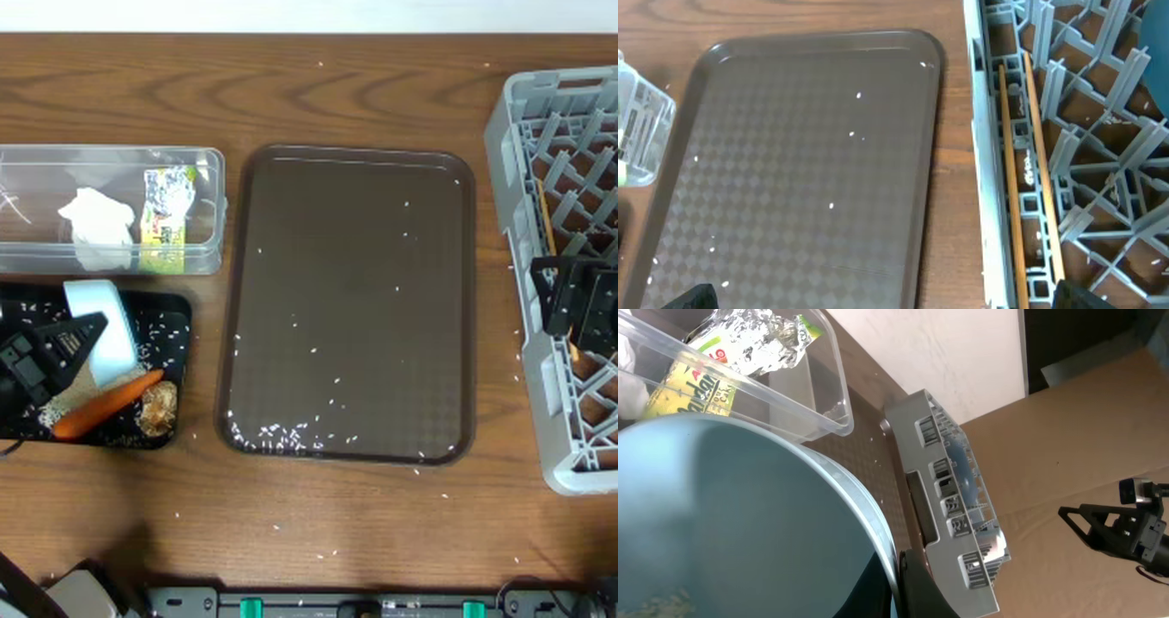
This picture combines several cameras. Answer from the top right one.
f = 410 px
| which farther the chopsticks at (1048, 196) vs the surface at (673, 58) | the surface at (673, 58) |
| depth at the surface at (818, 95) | 441 mm |
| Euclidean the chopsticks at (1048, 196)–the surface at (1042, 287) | 71 mm |
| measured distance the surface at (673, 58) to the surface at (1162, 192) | 553 mm |
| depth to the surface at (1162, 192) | 312 mm |
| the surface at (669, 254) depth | 418 mm |
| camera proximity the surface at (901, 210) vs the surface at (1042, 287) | the surface at (1042, 287) |
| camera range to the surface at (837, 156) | 409 mm |
